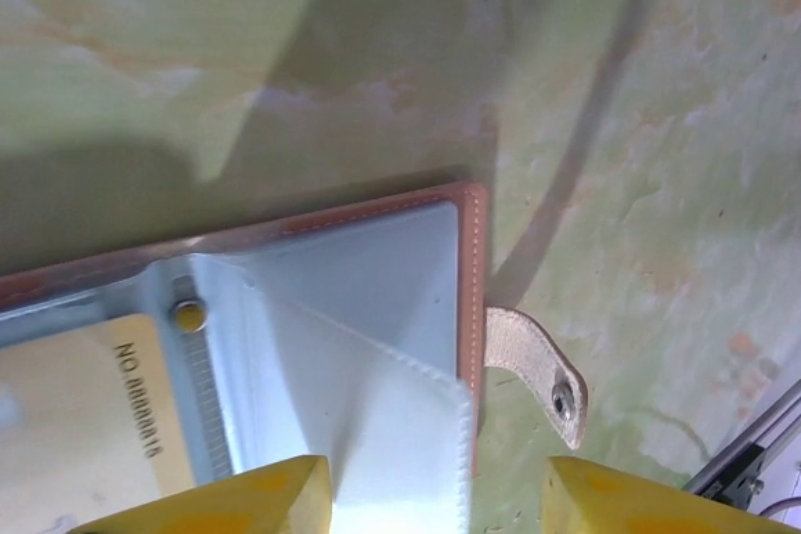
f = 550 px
**Question:** Distance of the pale yellow credit card @ (86, 446) from the gripper fingertips?
**Answer:** 61 millimetres.

